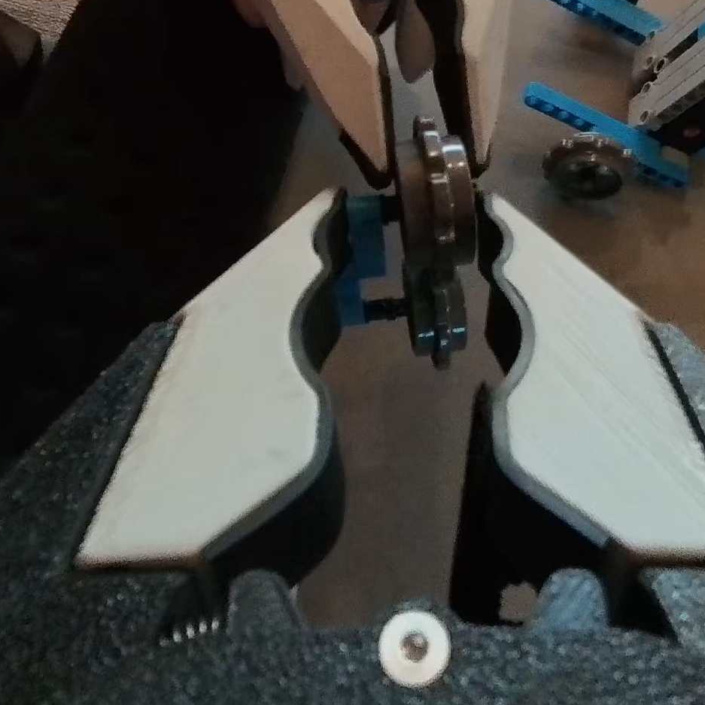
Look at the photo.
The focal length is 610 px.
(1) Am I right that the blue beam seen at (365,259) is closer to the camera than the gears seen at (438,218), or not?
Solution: Nope
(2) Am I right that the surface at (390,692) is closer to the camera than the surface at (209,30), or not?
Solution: Yep
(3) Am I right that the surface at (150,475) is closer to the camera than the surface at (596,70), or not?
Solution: Yep
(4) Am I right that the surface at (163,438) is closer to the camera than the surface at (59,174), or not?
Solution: Yep
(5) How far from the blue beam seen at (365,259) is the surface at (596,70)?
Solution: 217 millimetres
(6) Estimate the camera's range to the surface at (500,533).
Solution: 79 millimetres
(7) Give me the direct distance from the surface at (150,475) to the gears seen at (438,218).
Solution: 72 millimetres
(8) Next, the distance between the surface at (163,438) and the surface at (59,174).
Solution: 187 millimetres
